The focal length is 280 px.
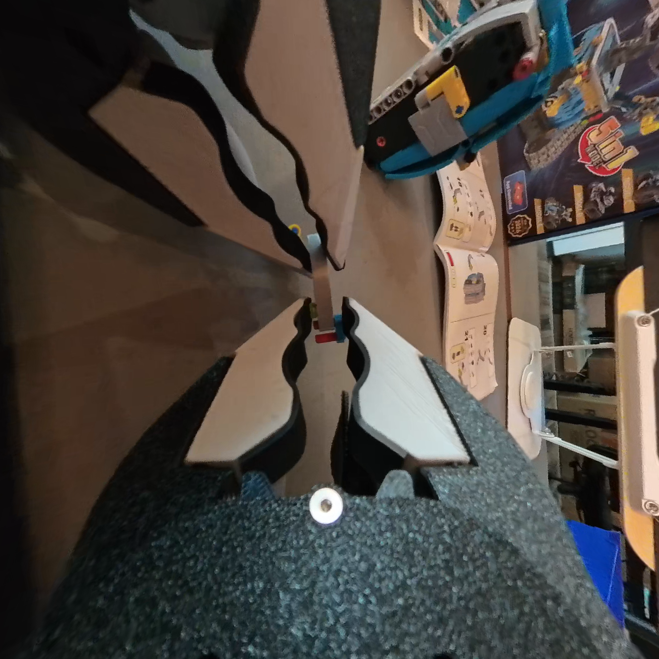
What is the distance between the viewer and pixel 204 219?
10.1 cm

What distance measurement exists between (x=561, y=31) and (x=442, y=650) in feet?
0.800

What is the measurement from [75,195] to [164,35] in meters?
0.092

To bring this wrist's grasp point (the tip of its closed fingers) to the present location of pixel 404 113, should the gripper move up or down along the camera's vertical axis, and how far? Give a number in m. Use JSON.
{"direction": "up", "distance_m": 0.127}

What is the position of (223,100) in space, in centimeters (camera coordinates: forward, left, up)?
(15.0, 5.7, 12.4)

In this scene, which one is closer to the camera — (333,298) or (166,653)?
(166,653)

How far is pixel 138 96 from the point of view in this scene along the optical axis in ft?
0.228

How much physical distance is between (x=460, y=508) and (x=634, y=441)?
39.1 centimetres

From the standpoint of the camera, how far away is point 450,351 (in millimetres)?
294

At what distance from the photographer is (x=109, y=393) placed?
11.5 cm

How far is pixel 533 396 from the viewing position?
0.454 meters

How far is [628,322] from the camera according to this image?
1.015 feet

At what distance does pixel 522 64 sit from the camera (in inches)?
5.30

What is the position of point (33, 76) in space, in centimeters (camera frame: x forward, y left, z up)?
(6.3, 6.7, 5.8)

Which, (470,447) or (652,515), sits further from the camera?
(652,515)

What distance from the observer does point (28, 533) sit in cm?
10.0

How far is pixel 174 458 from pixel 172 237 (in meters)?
0.108

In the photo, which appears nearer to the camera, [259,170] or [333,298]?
[259,170]

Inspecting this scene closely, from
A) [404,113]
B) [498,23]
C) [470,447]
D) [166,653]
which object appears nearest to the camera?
[166,653]

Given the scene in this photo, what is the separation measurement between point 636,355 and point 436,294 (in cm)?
22.8

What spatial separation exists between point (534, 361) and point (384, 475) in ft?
1.721

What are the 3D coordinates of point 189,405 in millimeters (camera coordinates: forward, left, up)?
(76, 39, -21)

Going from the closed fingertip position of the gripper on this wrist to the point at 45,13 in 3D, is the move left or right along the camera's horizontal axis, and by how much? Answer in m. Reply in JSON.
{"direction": "left", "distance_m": 0.056}

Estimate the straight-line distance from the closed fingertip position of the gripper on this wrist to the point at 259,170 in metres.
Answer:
0.089

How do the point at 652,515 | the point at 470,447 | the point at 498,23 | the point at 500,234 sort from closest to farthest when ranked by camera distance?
1. the point at 470,447
2. the point at 498,23
3. the point at 652,515
4. the point at 500,234

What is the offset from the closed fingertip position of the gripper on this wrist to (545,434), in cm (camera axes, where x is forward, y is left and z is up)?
(29.3, -34.8, -18.3)

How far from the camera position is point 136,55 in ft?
0.231
